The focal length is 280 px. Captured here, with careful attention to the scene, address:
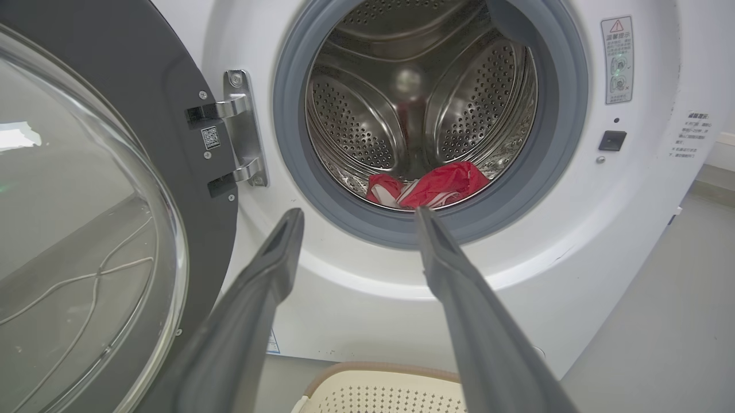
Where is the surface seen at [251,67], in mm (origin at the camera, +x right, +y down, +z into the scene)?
(-123, -144, 306)

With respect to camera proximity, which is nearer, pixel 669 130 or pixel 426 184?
pixel 669 130

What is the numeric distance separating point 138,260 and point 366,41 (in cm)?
56.8

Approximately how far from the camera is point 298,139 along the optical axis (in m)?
0.342

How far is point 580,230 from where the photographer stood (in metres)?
0.350

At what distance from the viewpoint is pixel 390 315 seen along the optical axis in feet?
1.497

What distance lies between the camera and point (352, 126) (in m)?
0.725

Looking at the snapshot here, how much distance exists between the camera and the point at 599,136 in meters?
0.299

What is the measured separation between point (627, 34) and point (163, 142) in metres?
0.431

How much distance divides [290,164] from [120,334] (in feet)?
0.769

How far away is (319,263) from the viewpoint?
1.421ft

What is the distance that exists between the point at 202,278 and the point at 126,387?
11.7 centimetres

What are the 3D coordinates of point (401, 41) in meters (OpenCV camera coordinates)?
(0.077, -0.339, 0.600)

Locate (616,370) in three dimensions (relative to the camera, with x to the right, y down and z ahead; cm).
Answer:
(50.6, 34.3, 54.5)

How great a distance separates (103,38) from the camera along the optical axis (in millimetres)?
190

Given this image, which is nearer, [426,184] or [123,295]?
[123,295]

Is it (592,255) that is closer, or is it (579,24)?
(579,24)

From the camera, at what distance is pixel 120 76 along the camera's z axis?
0.205 metres

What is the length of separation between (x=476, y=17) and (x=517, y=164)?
38.5cm

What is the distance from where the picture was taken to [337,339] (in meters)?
0.510

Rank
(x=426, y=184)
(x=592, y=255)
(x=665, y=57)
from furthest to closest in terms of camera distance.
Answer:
(x=426, y=184) > (x=592, y=255) > (x=665, y=57)

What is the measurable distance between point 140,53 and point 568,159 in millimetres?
426

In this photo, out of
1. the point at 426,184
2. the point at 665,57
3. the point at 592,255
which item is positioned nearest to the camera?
the point at 665,57
